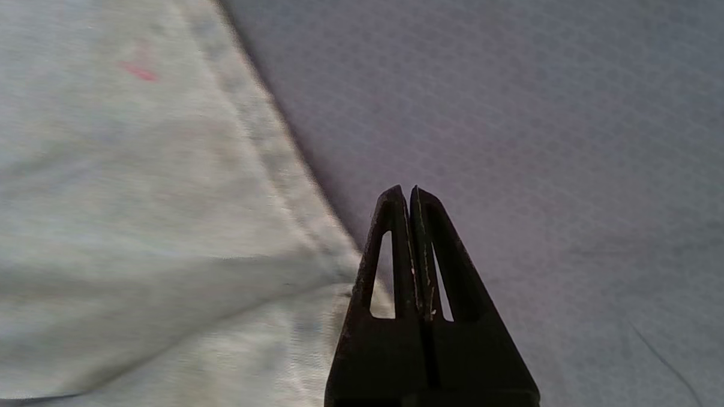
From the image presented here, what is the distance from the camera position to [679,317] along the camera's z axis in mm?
206

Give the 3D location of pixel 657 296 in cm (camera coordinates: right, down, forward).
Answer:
(16.2, 5.1, 20.5)

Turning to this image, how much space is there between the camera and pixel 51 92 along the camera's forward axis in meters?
0.188

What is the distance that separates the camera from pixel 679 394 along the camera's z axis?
21.4 cm

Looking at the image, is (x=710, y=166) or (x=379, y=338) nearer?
(x=379, y=338)

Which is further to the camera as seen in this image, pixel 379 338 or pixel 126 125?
pixel 126 125

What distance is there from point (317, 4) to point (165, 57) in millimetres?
75

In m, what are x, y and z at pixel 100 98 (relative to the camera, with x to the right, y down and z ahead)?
(-0.125, -0.050, 0.187)

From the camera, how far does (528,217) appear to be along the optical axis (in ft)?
0.654

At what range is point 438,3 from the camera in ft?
0.594

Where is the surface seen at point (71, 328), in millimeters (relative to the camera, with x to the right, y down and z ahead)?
(-156, 67, 210)

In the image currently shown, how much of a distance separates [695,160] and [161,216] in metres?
0.269

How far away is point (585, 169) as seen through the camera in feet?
0.637

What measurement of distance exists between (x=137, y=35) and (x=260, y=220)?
0.102m

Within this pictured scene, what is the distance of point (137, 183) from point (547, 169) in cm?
20.5

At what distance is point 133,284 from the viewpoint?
20.3cm

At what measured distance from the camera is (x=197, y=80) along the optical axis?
0.184 m

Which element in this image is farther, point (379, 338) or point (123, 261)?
point (123, 261)

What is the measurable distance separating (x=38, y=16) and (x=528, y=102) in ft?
0.774

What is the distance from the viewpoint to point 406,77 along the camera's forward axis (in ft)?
0.615

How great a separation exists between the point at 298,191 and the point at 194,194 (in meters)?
0.050
